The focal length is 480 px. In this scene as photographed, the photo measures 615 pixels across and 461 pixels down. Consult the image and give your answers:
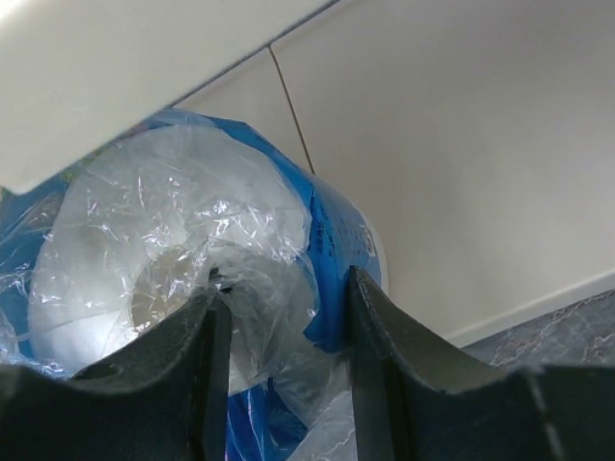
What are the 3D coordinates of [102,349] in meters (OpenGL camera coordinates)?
(-0.060, -0.035, -0.139)

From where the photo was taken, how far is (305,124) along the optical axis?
0.30 m

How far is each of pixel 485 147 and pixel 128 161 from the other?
0.18m

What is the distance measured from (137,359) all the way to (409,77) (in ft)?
0.81

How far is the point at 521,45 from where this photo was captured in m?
0.26

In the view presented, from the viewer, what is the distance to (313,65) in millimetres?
321

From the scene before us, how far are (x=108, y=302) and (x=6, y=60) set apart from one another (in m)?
0.10

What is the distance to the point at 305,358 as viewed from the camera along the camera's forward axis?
13.3cm

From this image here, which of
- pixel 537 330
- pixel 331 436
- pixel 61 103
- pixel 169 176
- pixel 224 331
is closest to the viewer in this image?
pixel 61 103

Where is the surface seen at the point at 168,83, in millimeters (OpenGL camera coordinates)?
(-19, 20, -64)

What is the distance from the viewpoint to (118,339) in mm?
138

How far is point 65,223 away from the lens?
14.2 cm

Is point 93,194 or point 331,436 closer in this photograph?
point 93,194

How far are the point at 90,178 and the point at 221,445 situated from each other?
0.09m

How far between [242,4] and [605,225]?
8.00 inches

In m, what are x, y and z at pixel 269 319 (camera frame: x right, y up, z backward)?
(-0.010, -0.023, -0.127)

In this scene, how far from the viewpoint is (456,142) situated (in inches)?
9.94

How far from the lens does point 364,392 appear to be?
10.6 centimetres

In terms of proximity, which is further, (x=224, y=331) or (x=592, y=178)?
(x=592, y=178)

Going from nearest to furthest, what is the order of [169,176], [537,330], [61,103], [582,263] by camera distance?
[61,103] < [169,176] < [582,263] < [537,330]

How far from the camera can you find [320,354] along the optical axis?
0.13 m

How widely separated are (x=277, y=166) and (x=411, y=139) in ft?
0.49

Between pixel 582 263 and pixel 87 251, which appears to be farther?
pixel 582 263
